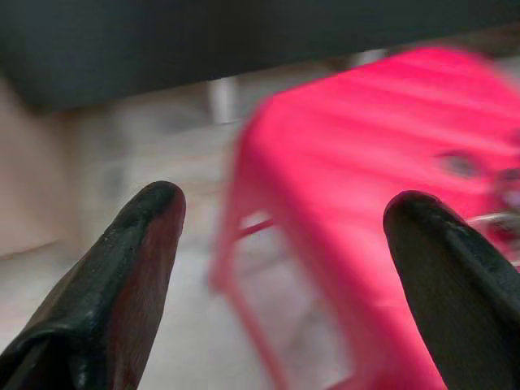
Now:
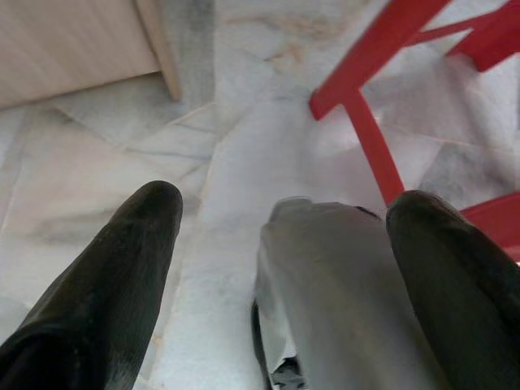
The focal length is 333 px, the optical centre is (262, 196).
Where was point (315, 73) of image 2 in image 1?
[211, 232]
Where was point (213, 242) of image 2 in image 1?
out of view
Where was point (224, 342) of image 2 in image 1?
out of view
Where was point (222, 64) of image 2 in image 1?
hidden
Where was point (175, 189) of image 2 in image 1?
on the gripper
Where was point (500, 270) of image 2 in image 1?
on the gripper
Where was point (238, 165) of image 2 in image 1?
hidden
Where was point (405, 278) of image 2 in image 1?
on the gripper
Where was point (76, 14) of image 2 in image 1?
out of view
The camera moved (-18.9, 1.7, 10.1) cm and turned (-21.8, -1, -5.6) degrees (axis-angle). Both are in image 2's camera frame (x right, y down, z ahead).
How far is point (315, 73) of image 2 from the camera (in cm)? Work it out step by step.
In image 1: (211, 232)
Lens distortion: small
Corrected for the turn = (211, 232) rotated by (21.8, 1, 5.6) degrees = (218, 98)
Disparity in x = 218 - 315 = -97 px
Pixels from centre = 218 - 262 = -44 px
Depth = (focal length * move right - pixels from centre * move ahead) / disparity = (333 * (-18.9) - (-44) * 10.1) / (-97) = (-6293.7 - (-444.4)) / (-97) = -5849.3 / (-97) = 60.3 cm
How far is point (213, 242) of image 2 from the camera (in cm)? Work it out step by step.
In image 1: out of view, so can't triangulate
Estimated depth ≈ 52.7 cm
